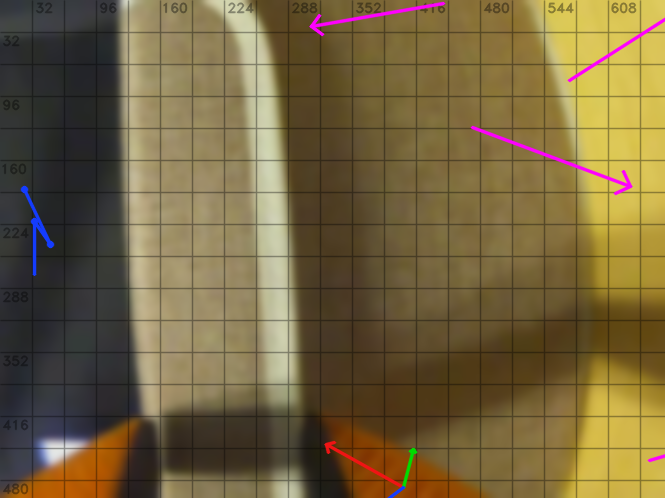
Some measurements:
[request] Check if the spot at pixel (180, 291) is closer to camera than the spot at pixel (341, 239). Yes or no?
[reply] yes
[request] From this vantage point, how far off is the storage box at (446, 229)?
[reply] 179 mm
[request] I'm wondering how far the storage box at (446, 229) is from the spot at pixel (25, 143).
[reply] 1145 mm
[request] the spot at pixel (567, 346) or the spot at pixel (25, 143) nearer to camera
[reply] the spot at pixel (567, 346)
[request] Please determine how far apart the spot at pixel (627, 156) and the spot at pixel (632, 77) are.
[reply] 37 mm
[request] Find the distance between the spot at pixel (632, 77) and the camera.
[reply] 164 mm
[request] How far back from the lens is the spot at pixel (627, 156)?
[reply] 179 mm
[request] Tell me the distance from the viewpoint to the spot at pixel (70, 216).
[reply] 1011 mm
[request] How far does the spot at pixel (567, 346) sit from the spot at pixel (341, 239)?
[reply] 123 mm
